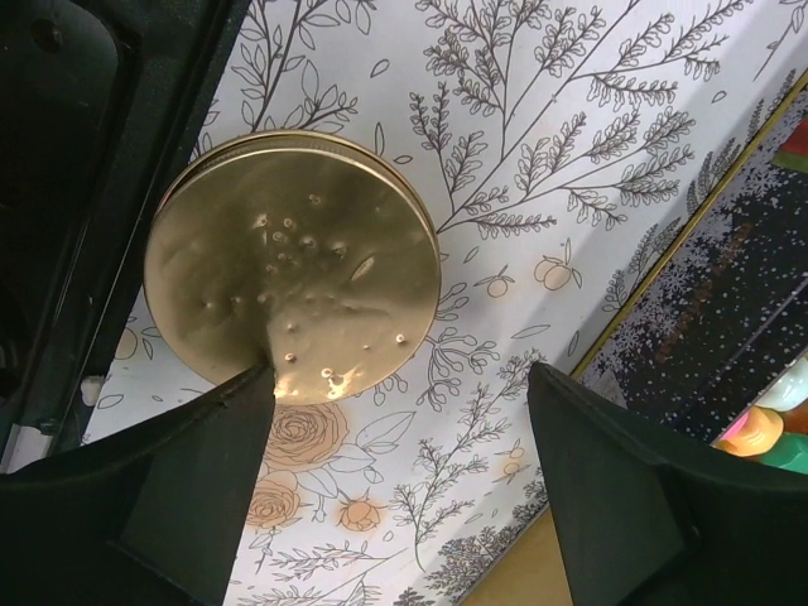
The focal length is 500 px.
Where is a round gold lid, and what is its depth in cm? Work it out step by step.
Position in the image: (293, 245)
Opposite edges: (155, 224), (435, 308)
Size in the image = √((435 - 155)² + (308 - 224)²) = 292 px
Real size ≈ 8.0 cm
Depth = focal length · real size / size in the image = 500 · 8.0 / 292 = 13.7 cm
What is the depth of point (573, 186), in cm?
15.1
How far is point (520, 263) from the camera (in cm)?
16.2
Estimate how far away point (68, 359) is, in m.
0.157
